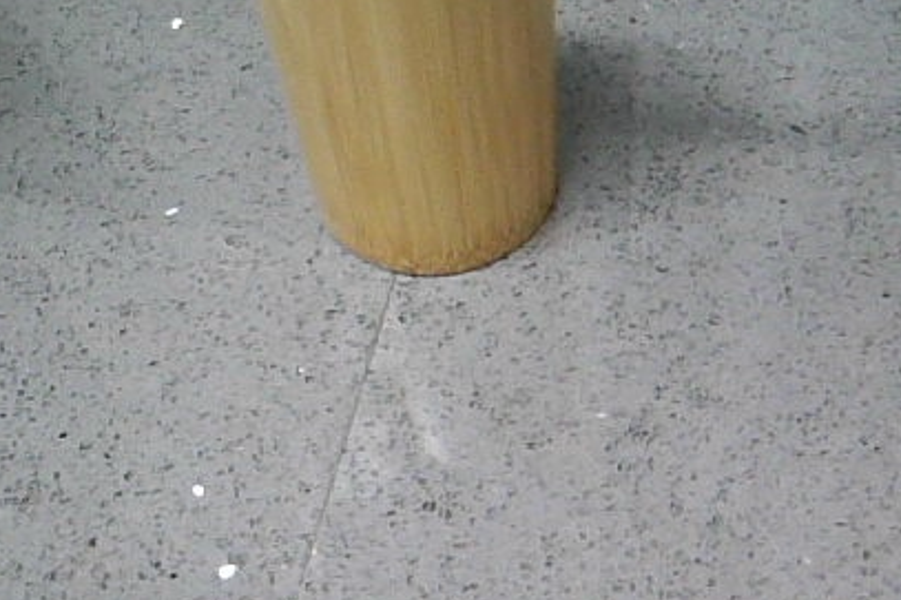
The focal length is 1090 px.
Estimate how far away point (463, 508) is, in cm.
30.6
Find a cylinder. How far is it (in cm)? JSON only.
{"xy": [408, 27], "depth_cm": 26.6}
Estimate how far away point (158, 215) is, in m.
0.362
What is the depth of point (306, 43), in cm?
27.7
